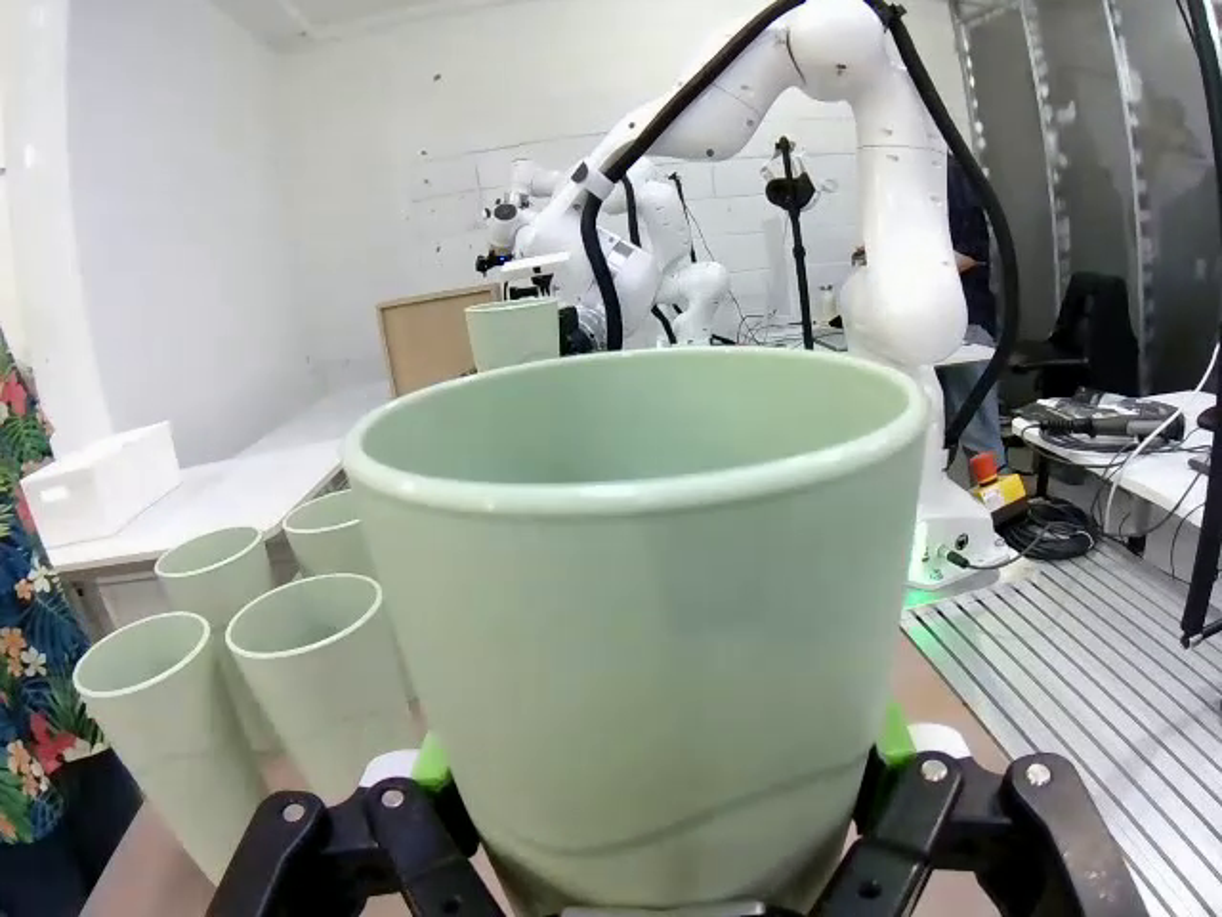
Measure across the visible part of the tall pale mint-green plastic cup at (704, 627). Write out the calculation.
Physical size ≈ 6.3 cm
Edge pixels: (399, 637), (897, 622)
Size in the image = √((897 - 399)² + (637 - 622)²) = 498 px
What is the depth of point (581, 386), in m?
0.126
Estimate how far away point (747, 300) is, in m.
3.171
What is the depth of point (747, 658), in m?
0.069
